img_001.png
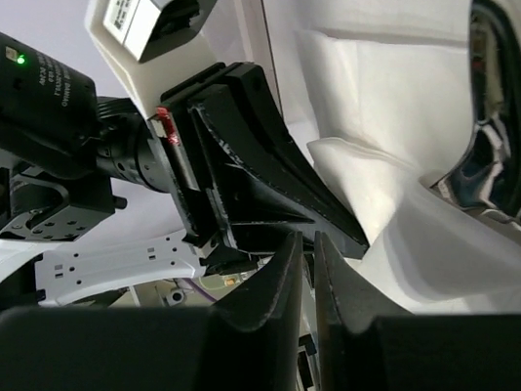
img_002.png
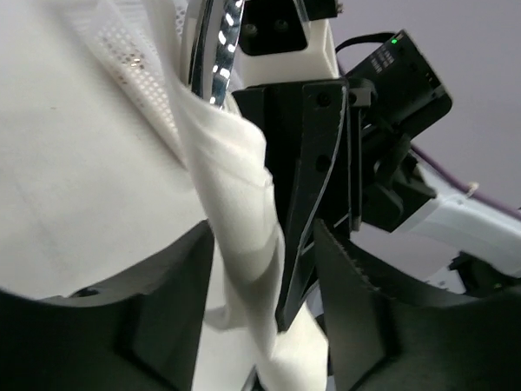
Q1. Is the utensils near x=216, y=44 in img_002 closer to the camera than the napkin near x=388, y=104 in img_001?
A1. yes

